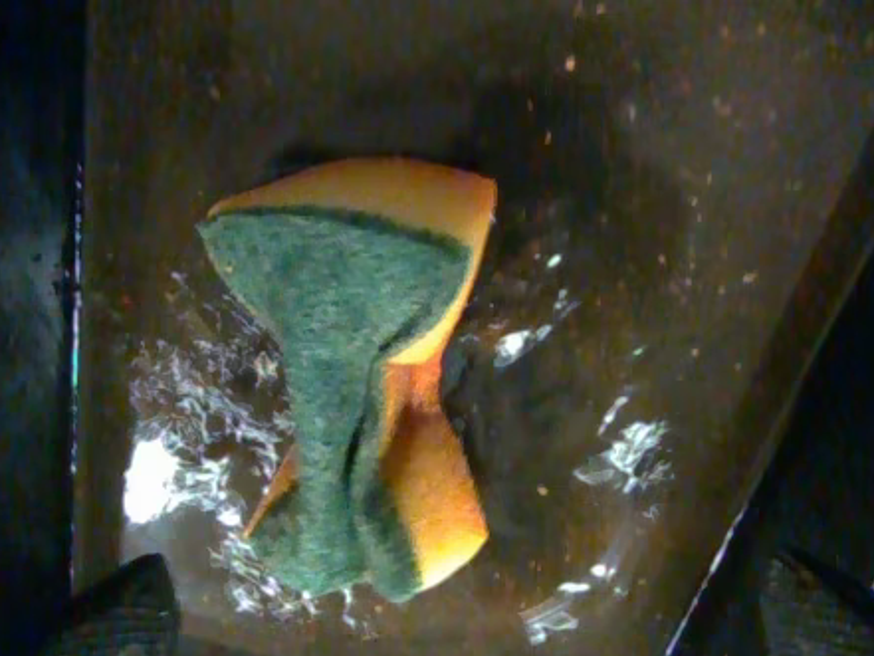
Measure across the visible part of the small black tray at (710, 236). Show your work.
Real span ≈ 17.4 cm
Edge pixels: (82, 356), (811, 356)
Span in pixels = 811 - 82 = 729 px
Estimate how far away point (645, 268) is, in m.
0.14
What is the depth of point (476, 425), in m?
0.16
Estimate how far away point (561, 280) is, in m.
0.14
